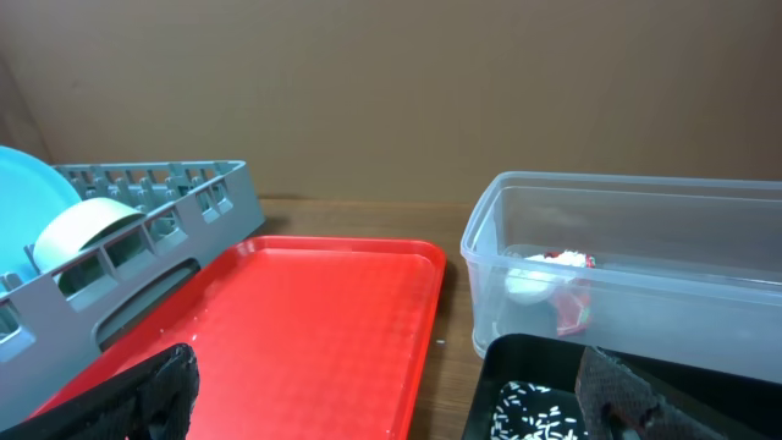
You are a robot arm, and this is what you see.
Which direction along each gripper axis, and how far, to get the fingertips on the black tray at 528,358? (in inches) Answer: 4.1 to the right, 5.8 down and 6.1 forward
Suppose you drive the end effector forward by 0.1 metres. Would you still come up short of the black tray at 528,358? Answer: Yes.
